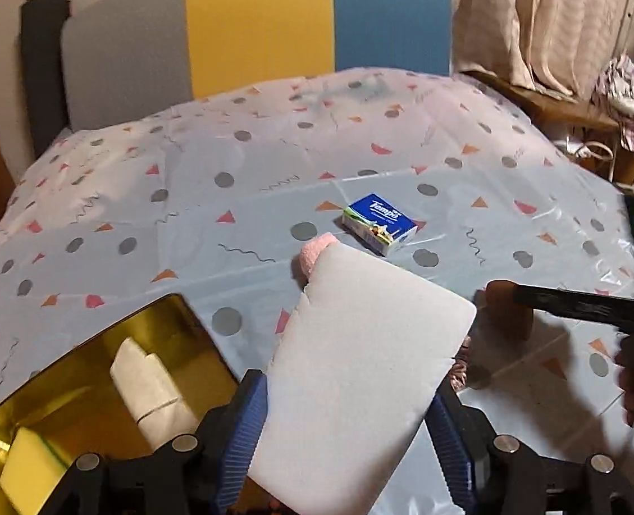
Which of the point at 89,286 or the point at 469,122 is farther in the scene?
the point at 469,122

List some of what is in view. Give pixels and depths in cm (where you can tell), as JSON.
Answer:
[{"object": "white roll", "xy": [150, 386], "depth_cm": 23.5}, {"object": "yellow sponge", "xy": [35, 465]}, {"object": "gold tray", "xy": [71, 375], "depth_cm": 24.0}]

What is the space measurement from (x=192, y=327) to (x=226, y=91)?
0.728 metres

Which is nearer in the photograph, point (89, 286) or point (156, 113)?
point (89, 286)

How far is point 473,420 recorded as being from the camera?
0.079m

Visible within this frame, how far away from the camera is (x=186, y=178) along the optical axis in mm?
491

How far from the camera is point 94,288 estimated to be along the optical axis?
34.2cm

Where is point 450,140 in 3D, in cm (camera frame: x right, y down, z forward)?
(23.1, -21.1, 55.3)

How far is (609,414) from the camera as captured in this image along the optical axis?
0.230 m

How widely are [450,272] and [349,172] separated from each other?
0.227 meters

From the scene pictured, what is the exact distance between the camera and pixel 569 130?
35.72 inches

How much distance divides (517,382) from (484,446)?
0.848 ft

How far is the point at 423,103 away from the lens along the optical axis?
614 mm

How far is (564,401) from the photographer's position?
250 mm

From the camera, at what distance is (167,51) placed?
0.712 m

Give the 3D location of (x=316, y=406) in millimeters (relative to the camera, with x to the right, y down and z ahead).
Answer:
(-1, 49, 106)

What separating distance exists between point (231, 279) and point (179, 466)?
0.964 ft

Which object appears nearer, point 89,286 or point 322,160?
point 89,286
